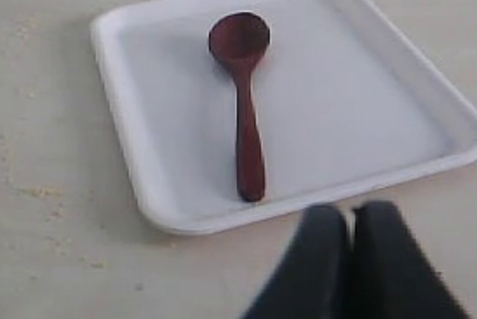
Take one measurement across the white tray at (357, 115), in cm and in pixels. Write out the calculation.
Physical size ≈ 19.6 cm
Opposite edges: (118, 132), (421, 54)
Size in the image = √((421 − 118)² + (132 − 54)²) = 313 px
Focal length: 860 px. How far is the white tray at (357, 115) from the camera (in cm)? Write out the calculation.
Depth = focal length × physical size / size in the image = 860 × 19.6 / 313 = 53.9 cm
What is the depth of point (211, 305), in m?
0.39
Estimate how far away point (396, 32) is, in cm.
58.4
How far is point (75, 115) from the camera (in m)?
0.52
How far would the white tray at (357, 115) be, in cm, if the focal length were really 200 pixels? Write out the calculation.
Depth = focal length × physical size / size in the image = 200 × 19.6 / 313 = 12.5 cm
